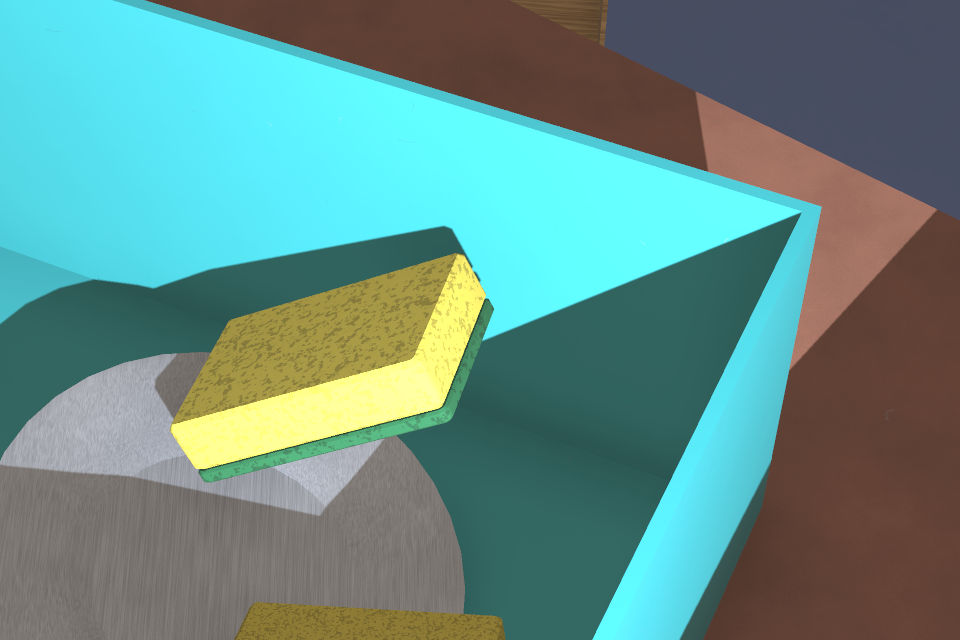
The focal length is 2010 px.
Point column 329, row 43 vs the sponge at column 335, row 370: is the first one nearer the camera? No
Has point column 35, row 292 got more than 0.64 metres of space between it and the camera? Yes
What depth does the camera see point column 543, row 510 at (m)? Point column 543, row 510 has a depth from the camera of 0.827 metres.
Guess how far point column 933, row 170 is from the lens. Report lengths in m. Seen from the camera, point column 933, row 170 lies at a depth of 2.265 metres.
Please report the distance between the lens and point column 127, row 513. Report lengths in m. Relative to the camera, point column 127, row 513 sits at a depth of 0.777 metres.
How far is the sponge at column 335, row 370 away from point column 329, row 43 (m)? In the real scene, the sponge at column 335, row 370 and point column 329, row 43 are separated by 0.354 metres, point to point.
Work out how far point column 35, row 292 is from point column 393, row 227. Report lengths in m. A string stretched from point column 35, row 292 to point column 393, row 227 would measure 0.196 metres.
